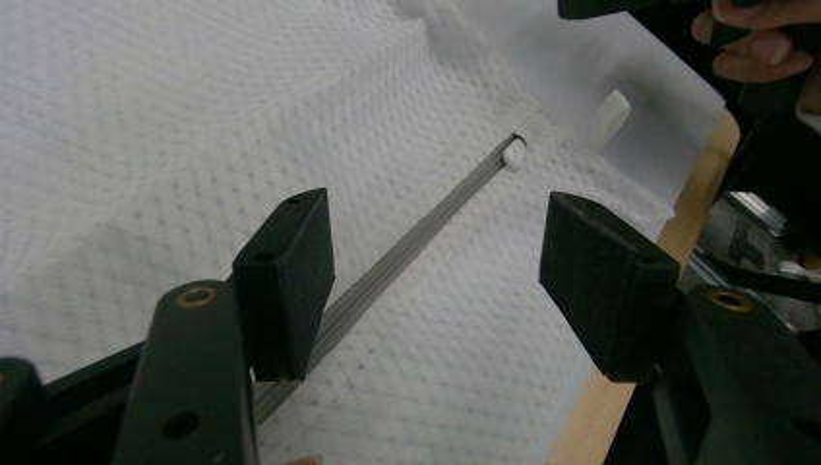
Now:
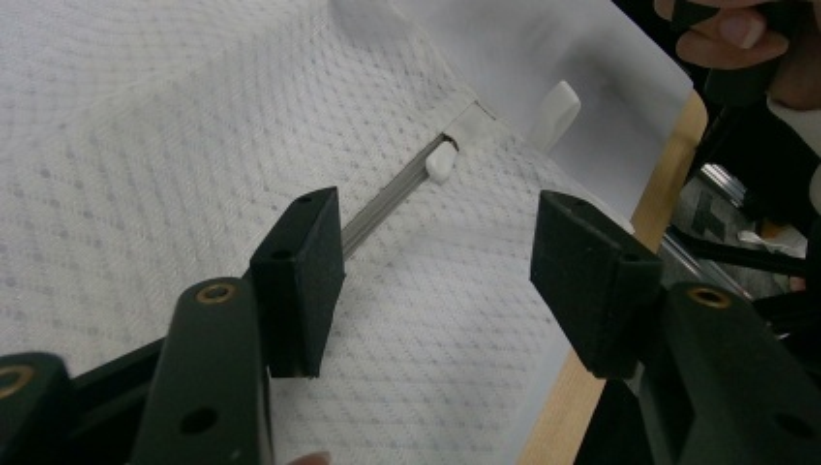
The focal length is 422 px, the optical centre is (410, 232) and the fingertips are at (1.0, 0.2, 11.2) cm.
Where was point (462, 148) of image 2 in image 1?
[530, 145]
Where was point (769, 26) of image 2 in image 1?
[794, 44]
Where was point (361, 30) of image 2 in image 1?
[449, 52]
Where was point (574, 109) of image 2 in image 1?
[624, 113]
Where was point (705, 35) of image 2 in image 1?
[738, 54]
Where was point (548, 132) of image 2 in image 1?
[602, 133]
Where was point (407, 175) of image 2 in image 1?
[488, 164]
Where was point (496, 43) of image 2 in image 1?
[554, 64]
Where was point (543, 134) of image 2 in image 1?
[596, 136]
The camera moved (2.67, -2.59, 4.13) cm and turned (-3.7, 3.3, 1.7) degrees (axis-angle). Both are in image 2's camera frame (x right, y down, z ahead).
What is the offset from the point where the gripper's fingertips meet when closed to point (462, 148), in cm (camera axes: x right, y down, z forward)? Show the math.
Match in image 1: (530, 145)
Lens distortion: small
Corrected for the turn = (530, 145) rotated by (3.7, -3.3, -1.7) degrees = (503, 114)
Shift in x = 503 - 462 = 41 px
Pixels from centre = 503 - 410 = 93 px
Depth = (focal length * move right - pixels from centre * move ahead) / shift = (422 * 2.67 - 93 * 4.13) / 41 = (1126.74 - 384.09) / 41 = 742.65 / 41 = 18.1 cm
Right of the camera = (x - centre x) * depth / focal length = (462 - 410) * 18.1 / 422 = 2.2 cm
Down from the camera = (y - centre y) * depth / focal length = (148 - 232) * 18.1 / 422 = -3.6 cm
Offset = (right, down, depth) - fingertips = (2.2, -3.6, 18.1) - (1.0, 0.2, 11.2) = (1.2, -3.8, 6.9) cm
Between the fingers? no
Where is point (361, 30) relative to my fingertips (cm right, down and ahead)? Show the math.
Match in image 1: (449, 52)
Lens distortion: small
Corrected for the turn = (449, 52) rotated by (3.7, -3.3, -1.7) degrees = (419, 19)
Shift in x = 419 - 361 = 58 px
Pixels from centre = 419 - 410 = 9 px
Depth = (focal length * move right - pixels from centre * move ahead) / shift = (422 * 2.67 - 9 * 4.13) / 58 = (1126.74 - 37.17) / 58 = 1089.57 / 58 = 18.8 cm
Right of the camera = (x - centre x) * depth / focal length = (361 - 410) * 18.8 / 422 = -2.2 cm
Down from the camera = (y - centre y) * depth / focal length = (30 - 232) * 18.8 / 422 = -9.0 cm
Offset = (right, down, depth) - fingertips = (-2.2, -9.0, 18.8) - (1.0, 0.2, 11.2) = (-3.2, -9.2, 7.6) cm
Between the fingers? no
